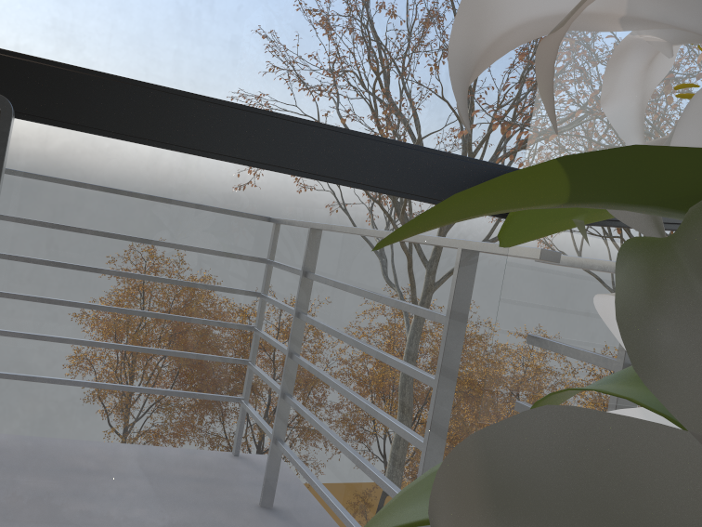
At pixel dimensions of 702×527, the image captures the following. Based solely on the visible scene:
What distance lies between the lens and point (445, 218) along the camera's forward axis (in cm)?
22

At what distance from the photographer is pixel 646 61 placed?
13.7 inches

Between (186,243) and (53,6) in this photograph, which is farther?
(186,243)

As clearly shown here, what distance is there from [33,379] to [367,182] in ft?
18.4

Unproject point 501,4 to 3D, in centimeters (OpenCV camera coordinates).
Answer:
(5, -9, 28)

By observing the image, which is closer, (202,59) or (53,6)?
(53,6)

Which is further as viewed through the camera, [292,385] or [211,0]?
[292,385]

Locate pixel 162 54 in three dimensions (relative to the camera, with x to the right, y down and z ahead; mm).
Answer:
(-842, -931, 3647)

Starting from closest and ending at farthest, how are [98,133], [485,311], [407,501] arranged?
1. [407,501]
2. [98,133]
3. [485,311]

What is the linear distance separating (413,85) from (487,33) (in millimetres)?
3960

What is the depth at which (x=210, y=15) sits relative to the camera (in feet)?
12.3

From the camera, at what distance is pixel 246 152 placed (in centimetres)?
131

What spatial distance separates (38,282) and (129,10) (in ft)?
4.05

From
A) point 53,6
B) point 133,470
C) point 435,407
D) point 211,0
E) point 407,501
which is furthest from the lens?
point 133,470

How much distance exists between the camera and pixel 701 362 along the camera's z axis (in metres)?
0.20

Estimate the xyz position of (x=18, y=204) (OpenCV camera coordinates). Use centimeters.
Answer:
(-136, -24, 337)

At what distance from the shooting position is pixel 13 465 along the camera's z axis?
632 cm

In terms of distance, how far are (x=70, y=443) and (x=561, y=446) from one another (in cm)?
682

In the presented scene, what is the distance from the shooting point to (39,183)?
11.1 feet

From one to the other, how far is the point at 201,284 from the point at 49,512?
2322 millimetres

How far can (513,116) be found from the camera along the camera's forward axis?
23.0 meters

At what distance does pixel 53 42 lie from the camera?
332cm

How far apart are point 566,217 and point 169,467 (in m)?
6.98
